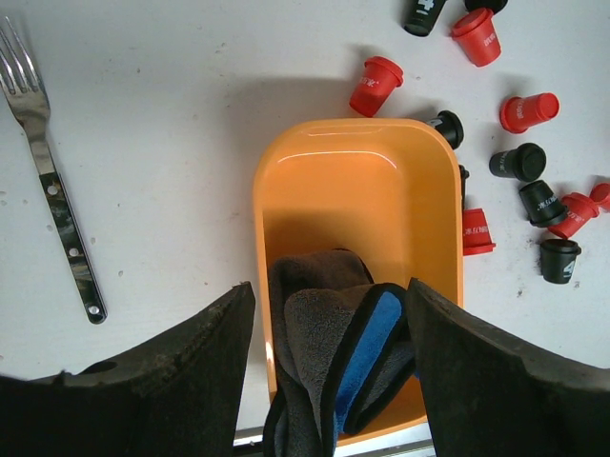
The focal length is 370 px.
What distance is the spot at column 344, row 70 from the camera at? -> 32.2 cm
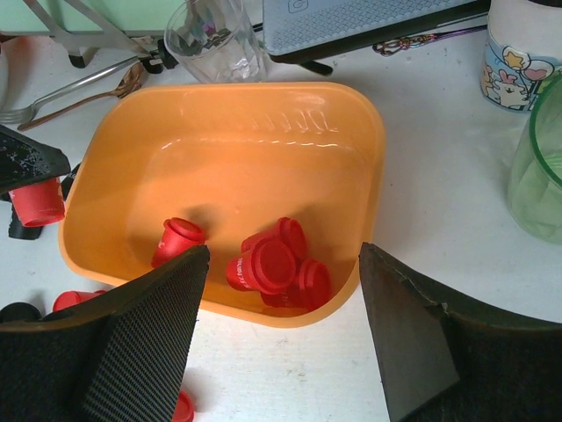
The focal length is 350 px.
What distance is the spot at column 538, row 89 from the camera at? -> 22.2 cm
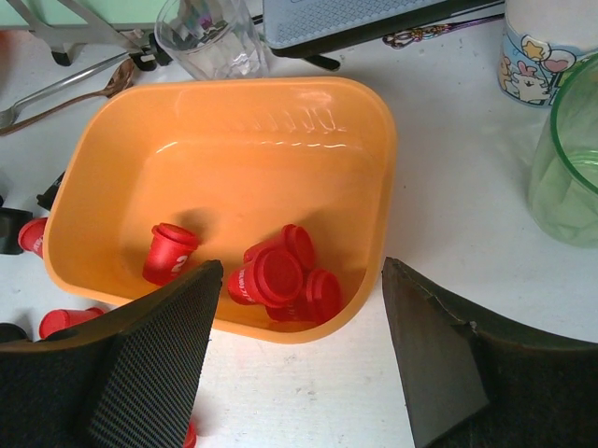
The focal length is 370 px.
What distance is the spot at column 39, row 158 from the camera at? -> 39.7 cm
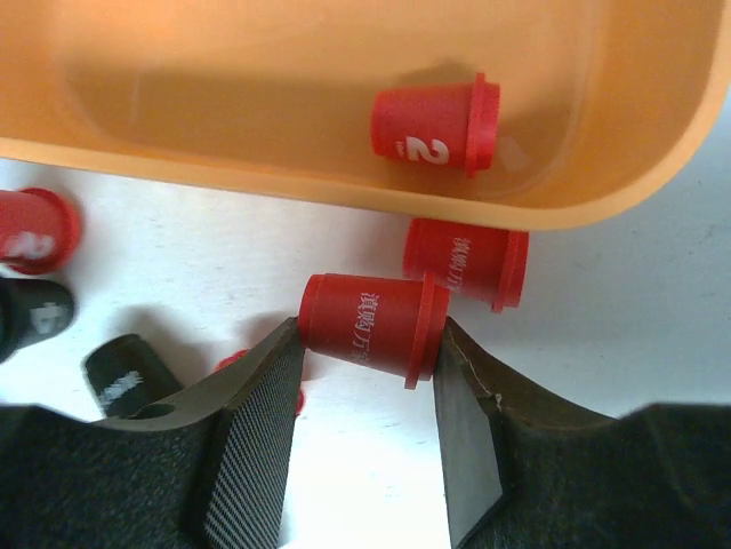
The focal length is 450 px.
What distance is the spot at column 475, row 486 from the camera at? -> 8.4 cm
